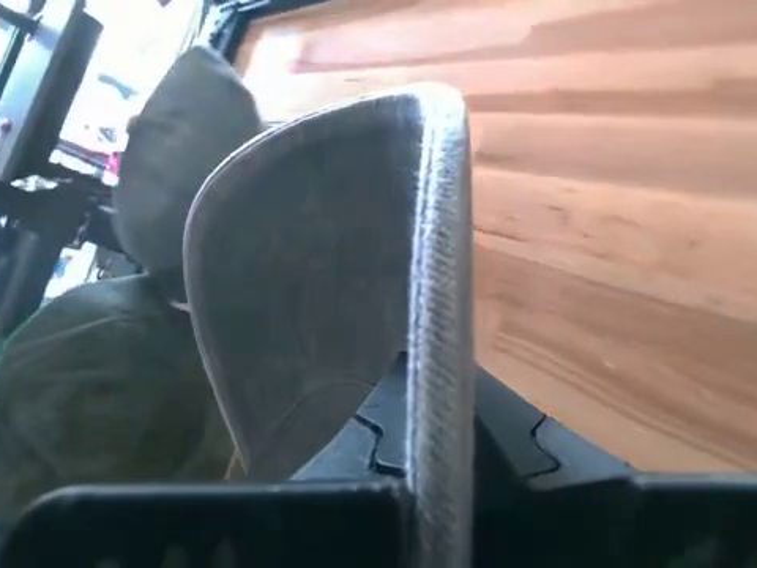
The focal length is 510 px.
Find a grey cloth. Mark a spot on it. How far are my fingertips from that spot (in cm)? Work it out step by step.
Where the fingertips would meet: at (439, 369), depth ~ 10.9 cm
Grey cloth: at (197, 120), depth ~ 32.1 cm
Forward = object depth - fingertip depth = 32.1 - 10.9 = 21.2 cm
Right of the fingertips ~ -13.3 cm
Down from the fingertips ~ -12.1 cm
Distance = sqrt(forward**2 + right**2 + down**2) = sqrt(21.2**2 + (-13.3)**2 + (-12.1)**2) = 27.8 cm
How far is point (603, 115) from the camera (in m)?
0.313
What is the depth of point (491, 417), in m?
0.073
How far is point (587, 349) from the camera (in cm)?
27.9
